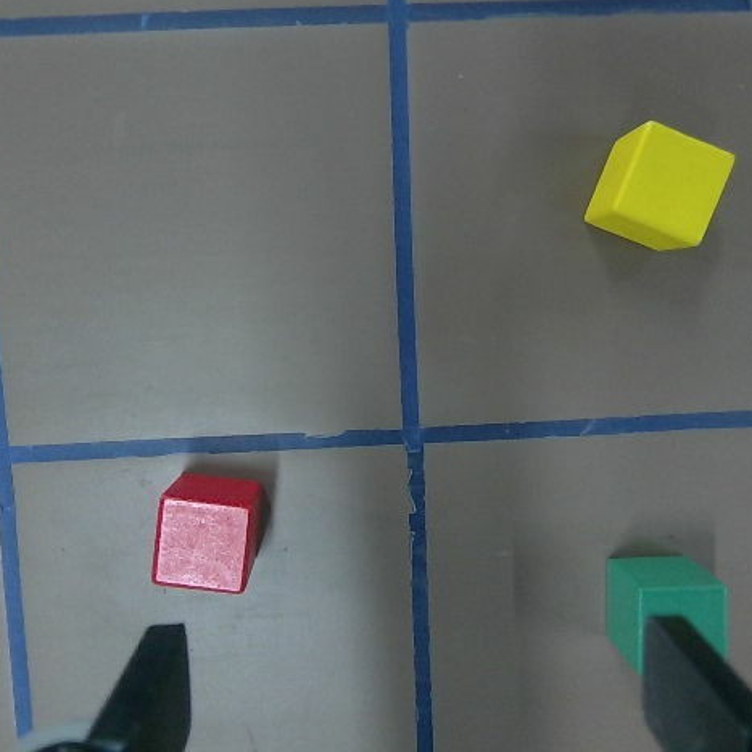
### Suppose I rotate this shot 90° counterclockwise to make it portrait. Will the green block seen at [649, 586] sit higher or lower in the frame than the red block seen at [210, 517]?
higher

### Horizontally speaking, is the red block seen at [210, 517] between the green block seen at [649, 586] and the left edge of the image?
yes

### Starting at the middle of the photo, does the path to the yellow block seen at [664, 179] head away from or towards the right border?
towards

